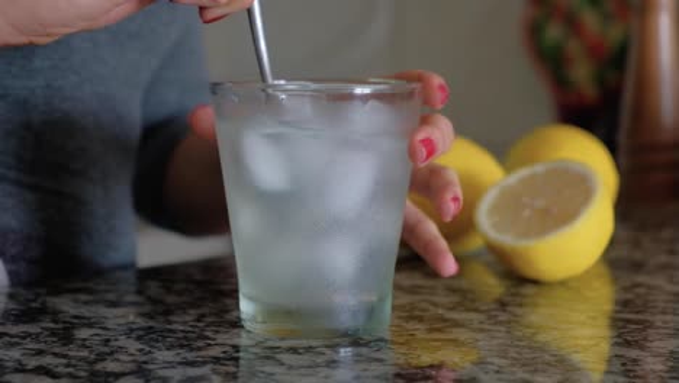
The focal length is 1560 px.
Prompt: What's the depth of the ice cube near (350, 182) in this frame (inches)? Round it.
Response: approx. 23 in

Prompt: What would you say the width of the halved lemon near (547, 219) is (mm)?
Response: approx. 64 mm

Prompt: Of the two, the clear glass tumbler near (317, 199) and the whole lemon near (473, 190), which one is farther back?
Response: the whole lemon

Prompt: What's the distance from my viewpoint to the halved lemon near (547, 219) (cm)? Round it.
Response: approx. 74 cm

